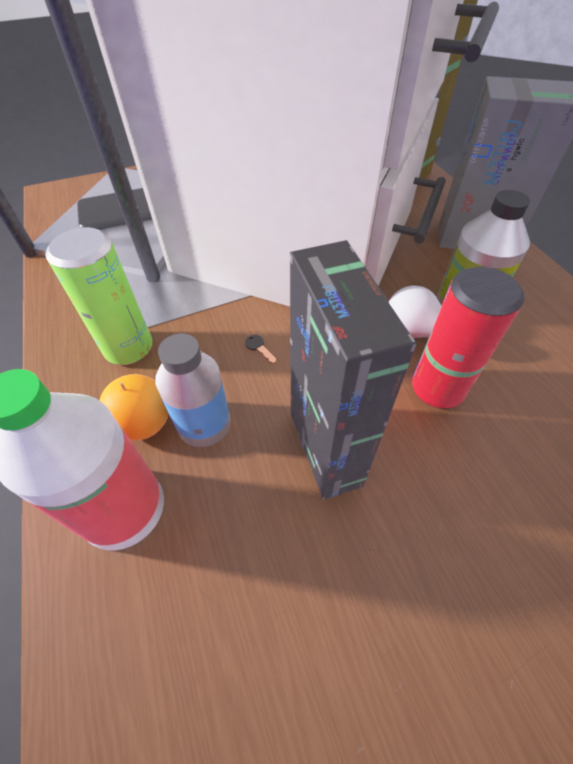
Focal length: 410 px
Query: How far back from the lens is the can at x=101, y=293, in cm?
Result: 35.4 cm
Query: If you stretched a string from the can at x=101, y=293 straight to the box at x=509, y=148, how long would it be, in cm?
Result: 44.5 cm
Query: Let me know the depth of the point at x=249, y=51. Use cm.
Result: 29.7 cm
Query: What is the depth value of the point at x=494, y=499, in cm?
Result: 34.5 cm
